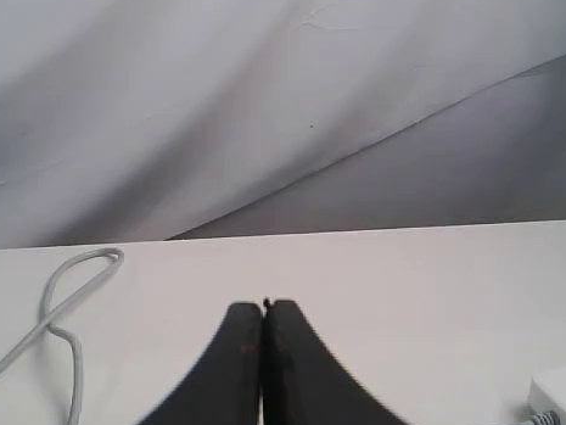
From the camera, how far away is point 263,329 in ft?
0.334

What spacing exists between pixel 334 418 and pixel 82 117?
0.880 meters

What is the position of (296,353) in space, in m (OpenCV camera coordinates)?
(0.002, 0.022, 0.094)

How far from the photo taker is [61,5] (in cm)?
82.5

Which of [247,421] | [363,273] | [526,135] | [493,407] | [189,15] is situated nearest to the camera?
[247,421]

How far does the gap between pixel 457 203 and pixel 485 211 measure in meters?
0.055

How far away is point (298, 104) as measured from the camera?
3.129 feet

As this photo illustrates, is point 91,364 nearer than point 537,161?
Yes

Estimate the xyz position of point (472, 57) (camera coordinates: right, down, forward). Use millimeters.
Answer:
(301, -246, 970)

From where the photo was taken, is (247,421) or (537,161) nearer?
(247,421)

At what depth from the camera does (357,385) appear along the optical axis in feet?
0.274

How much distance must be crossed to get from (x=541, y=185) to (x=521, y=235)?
0.385 m

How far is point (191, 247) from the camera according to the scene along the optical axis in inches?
28.18

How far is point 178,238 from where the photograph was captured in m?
0.997

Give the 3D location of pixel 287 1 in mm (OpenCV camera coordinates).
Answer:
(7, -314, 897)

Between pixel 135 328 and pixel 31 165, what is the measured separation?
453mm

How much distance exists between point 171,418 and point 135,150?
0.882 m

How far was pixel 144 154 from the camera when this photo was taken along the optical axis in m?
0.926

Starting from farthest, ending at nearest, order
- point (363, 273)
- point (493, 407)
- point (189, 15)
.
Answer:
point (189, 15), point (363, 273), point (493, 407)

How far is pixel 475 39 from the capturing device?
95.9 centimetres

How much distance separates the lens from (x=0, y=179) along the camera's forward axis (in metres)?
0.896

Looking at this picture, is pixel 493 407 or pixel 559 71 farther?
pixel 559 71

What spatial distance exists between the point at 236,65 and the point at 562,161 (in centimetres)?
58.3
